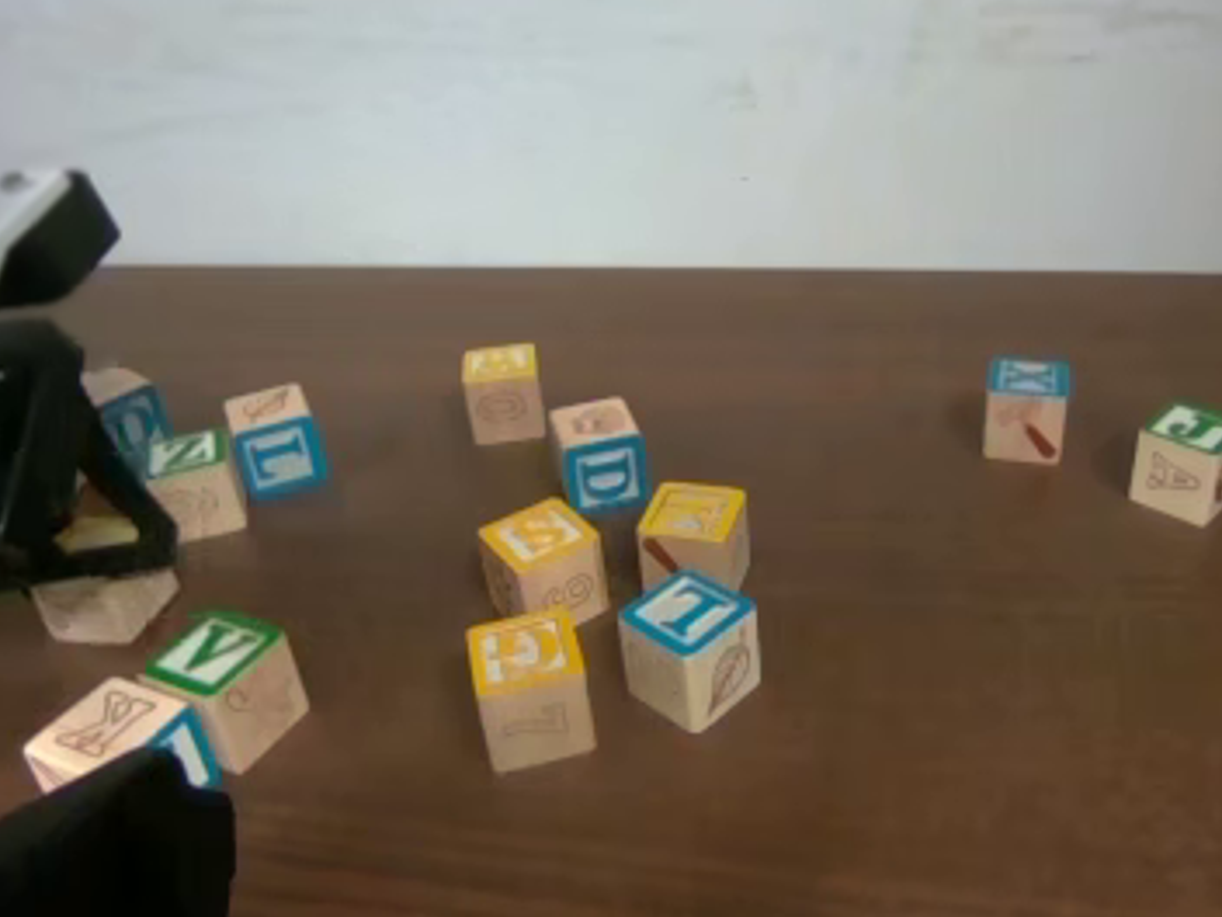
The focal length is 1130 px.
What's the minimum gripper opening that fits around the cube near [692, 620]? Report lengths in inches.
1.7 in
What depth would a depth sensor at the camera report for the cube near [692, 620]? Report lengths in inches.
12.9 in
